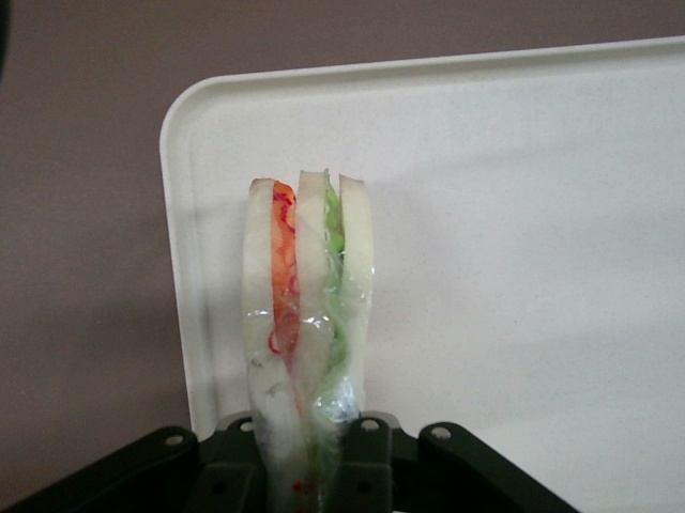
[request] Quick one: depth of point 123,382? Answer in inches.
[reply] 8.9
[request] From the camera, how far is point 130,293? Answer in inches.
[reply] 8.8
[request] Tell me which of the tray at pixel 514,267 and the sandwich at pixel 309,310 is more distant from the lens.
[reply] tray
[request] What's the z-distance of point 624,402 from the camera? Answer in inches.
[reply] 8.9
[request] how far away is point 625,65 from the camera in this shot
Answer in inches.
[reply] 8.5
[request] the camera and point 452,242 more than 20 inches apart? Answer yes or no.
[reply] no
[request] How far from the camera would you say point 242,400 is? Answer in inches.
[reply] 8.8
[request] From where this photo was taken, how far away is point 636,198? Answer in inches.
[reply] 8.7
